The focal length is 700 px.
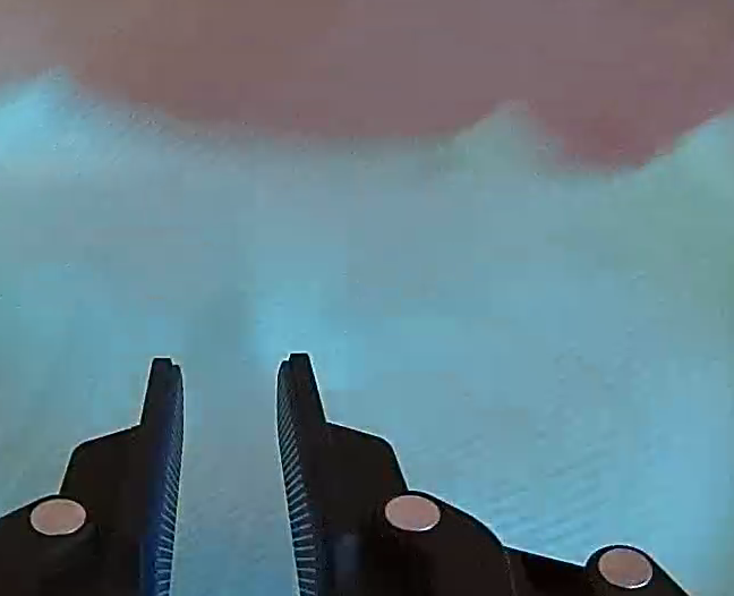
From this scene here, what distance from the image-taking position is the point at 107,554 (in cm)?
7.6

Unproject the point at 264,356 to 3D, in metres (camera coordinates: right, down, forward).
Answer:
(-0.029, 0.017, 0.201)

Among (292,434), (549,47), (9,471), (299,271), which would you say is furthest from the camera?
(549,47)

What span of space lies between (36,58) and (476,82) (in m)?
0.201

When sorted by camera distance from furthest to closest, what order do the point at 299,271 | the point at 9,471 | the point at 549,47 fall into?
1. the point at 549,47
2. the point at 299,271
3. the point at 9,471

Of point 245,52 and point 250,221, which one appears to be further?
point 245,52

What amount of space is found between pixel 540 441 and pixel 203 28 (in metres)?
0.224

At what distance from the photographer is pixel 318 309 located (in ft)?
0.687

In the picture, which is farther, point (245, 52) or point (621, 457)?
point (245, 52)

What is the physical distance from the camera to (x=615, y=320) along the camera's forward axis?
0.666 ft

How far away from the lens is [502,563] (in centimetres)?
7.7

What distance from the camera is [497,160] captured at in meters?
0.238

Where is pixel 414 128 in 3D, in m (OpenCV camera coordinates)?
(0.018, -0.061, 0.249)

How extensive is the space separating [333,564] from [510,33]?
25.3 cm

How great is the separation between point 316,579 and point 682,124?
0.750ft

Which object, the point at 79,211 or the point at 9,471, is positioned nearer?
the point at 9,471

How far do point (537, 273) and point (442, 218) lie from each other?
1.43 inches

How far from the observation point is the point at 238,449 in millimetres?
190

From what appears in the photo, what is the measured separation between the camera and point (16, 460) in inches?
6.97

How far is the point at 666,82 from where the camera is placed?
0.257m

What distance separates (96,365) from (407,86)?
0.155 meters

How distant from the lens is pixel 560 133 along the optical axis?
9.64 inches

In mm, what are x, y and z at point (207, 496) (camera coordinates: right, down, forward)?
(-41, 55, 183)
